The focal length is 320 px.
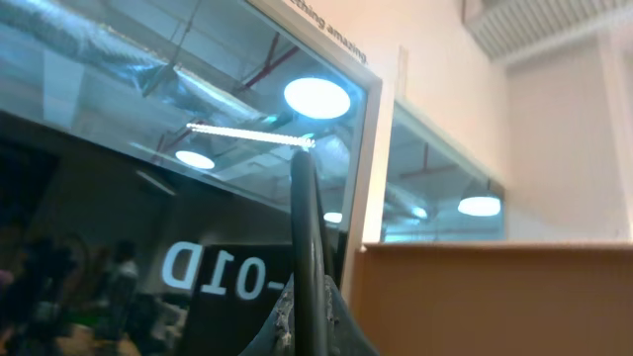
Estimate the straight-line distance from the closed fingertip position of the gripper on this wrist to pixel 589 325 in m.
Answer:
0.578

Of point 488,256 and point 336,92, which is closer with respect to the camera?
point 488,256

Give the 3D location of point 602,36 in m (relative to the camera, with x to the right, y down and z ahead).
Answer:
(1.666, -0.810, 1.838)

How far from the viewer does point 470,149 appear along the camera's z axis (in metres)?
1.572

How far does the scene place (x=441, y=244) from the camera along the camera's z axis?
690 mm

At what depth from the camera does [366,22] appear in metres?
1.131

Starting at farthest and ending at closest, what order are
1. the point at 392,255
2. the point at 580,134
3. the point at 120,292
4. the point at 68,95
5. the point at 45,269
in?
1. the point at 580,134
2. the point at 392,255
3. the point at 68,95
4. the point at 120,292
5. the point at 45,269

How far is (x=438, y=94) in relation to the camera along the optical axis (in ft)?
4.713

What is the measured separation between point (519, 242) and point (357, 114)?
64.8 cm

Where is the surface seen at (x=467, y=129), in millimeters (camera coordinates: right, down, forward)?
(765, -237, 1593)

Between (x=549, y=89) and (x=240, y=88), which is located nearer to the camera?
(x=240, y=88)

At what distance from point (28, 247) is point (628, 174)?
2.248 m

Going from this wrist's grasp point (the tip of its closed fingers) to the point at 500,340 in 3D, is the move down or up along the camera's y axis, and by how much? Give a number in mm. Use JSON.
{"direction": "down", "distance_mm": 245}

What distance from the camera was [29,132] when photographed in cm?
54.6

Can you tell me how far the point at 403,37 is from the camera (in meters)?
1.297

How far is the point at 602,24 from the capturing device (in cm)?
159.3

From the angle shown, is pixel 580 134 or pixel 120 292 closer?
pixel 120 292

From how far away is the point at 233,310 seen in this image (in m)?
0.698

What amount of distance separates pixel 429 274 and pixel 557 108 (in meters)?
1.815

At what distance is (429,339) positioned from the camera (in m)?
0.634

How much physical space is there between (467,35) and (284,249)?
1674 mm

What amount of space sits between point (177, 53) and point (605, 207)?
6.527 feet

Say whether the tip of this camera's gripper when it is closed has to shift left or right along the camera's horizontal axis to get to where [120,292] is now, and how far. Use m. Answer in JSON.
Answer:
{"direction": "left", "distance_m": 0.352}

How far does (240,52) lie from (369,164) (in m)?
0.507

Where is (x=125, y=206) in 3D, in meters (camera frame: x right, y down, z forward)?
(-0.360, 0.057, 0.609)

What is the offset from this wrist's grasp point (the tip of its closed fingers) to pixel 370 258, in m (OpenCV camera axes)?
(0.146, 0.177, 0.734)

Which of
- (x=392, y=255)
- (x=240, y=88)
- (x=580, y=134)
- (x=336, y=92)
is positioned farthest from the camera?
(x=580, y=134)
